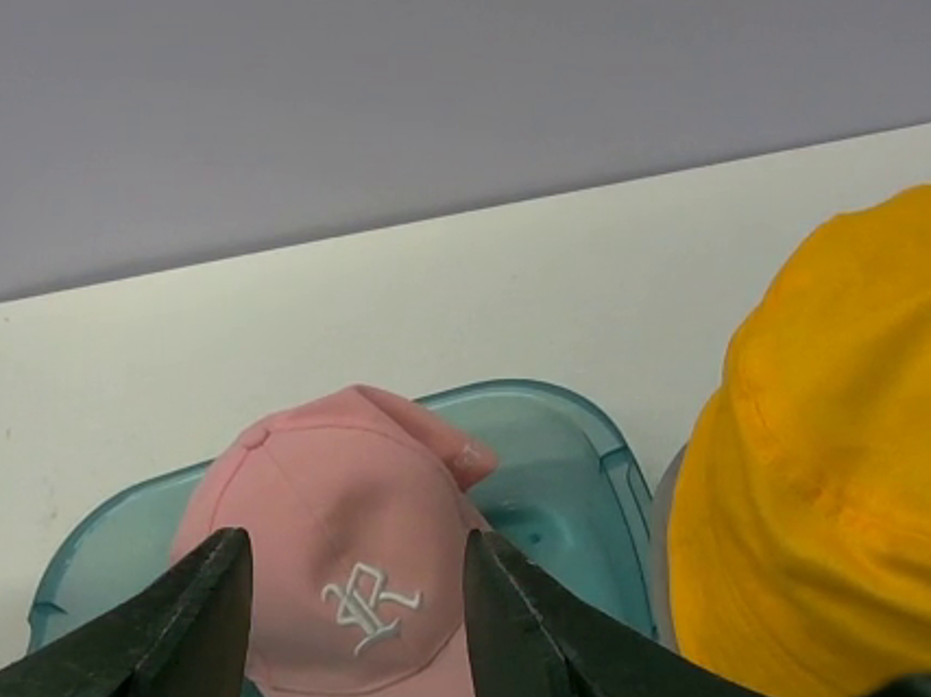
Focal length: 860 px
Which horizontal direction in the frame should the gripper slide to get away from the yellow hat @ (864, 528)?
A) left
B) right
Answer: A)
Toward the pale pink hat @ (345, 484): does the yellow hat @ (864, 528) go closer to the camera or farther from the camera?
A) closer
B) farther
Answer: B)
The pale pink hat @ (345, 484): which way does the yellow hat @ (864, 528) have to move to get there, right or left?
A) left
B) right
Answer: A)
